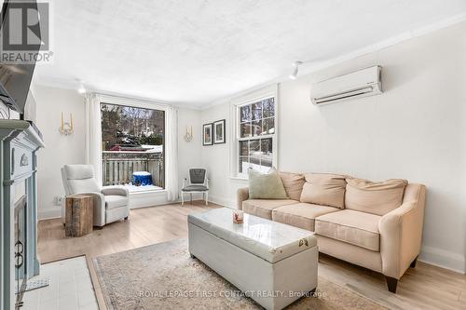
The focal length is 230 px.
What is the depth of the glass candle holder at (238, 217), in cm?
219.7
